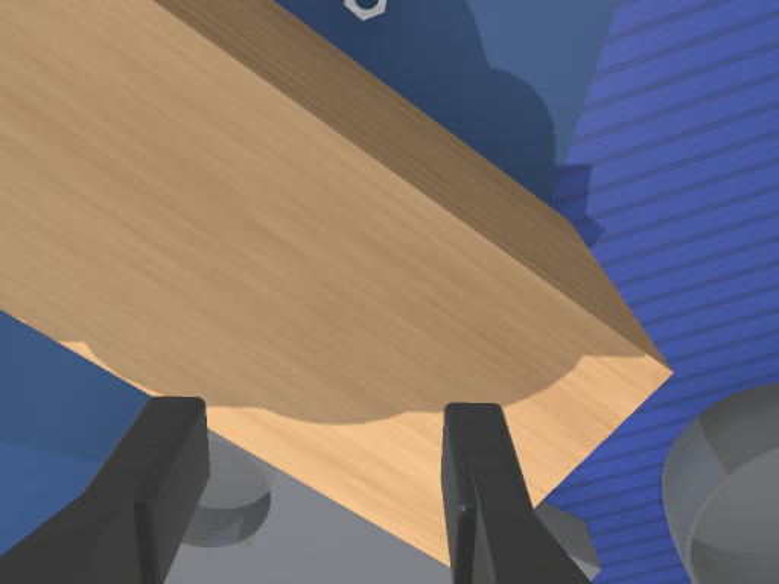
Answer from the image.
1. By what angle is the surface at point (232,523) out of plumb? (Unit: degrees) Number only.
0
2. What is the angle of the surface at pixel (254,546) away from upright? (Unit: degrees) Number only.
90
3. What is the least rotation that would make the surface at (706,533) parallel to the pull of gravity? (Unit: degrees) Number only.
89
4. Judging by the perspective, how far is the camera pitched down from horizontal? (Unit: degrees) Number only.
66
